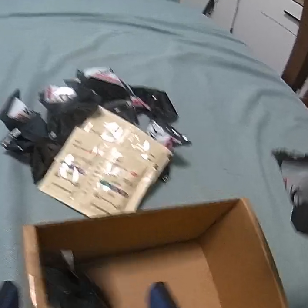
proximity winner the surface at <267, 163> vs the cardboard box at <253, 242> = the cardboard box at <253, 242>
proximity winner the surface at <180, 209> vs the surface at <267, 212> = the surface at <180, 209>
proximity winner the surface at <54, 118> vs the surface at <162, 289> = the surface at <162, 289>
